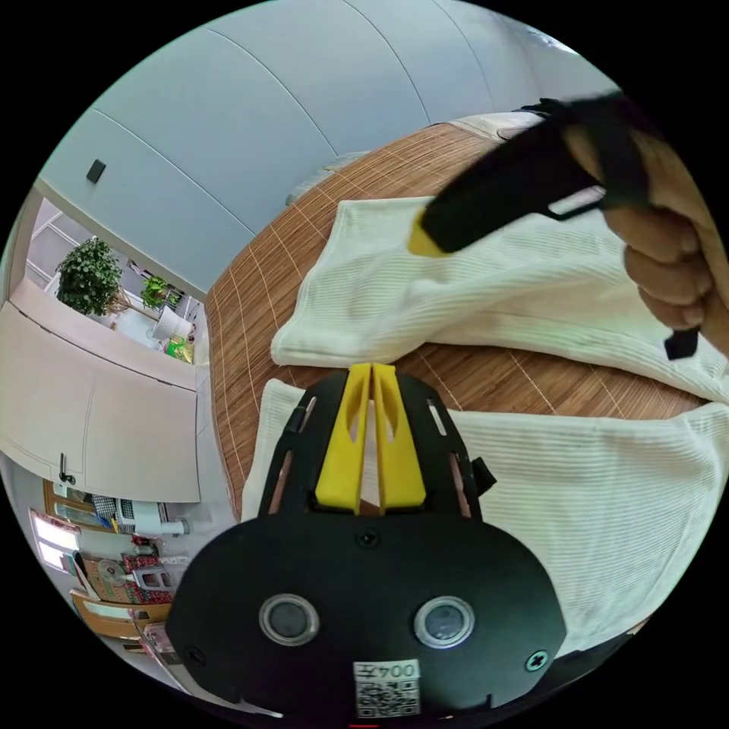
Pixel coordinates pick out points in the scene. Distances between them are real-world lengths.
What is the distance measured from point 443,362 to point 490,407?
0.176 feet

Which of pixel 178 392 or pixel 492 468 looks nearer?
pixel 492 468

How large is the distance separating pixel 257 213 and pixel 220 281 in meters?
0.666

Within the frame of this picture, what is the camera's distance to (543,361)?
0.454 ft

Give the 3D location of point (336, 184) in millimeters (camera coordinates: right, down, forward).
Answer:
(-63, -361, 322)

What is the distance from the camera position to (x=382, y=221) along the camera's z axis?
0.254 meters

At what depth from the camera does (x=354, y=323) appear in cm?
21.6

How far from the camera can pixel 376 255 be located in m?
0.237

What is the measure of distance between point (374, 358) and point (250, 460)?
203 millimetres

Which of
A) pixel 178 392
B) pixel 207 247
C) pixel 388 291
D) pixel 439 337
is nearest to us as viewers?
pixel 439 337

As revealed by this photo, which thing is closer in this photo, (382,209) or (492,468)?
(492,468)

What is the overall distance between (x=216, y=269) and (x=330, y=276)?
1027mm

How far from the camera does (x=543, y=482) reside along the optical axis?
0.349 feet

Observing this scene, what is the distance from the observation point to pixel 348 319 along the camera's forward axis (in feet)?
0.725

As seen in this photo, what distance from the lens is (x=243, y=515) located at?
0.657ft

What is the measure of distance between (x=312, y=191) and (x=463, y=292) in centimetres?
41.1

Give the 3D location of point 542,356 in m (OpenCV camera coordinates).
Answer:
(0.140, -0.011, 0.139)

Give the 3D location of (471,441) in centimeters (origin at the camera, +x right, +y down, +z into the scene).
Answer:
(7.2, 5.0, 13.7)

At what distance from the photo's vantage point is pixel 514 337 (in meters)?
0.145

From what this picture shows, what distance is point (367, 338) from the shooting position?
19.5 cm

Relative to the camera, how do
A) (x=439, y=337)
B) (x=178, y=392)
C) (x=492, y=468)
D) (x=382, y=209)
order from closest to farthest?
(x=492, y=468), (x=439, y=337), (x=382, y=209), (x=178, y=392)

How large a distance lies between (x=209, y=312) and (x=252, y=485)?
38.4 centimetres

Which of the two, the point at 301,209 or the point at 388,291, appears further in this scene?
the point at 301,209
